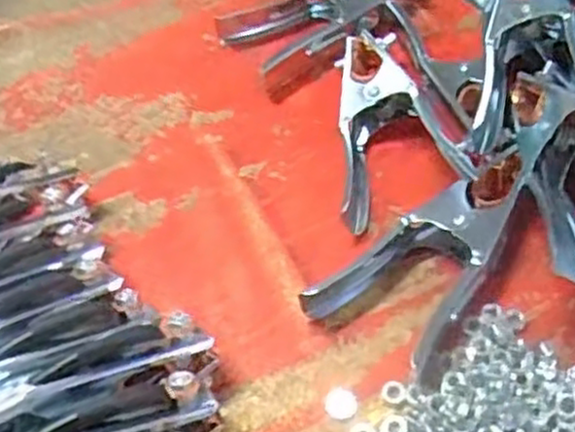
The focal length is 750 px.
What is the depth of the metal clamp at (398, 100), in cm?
49.0
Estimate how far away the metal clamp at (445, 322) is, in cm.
42.8
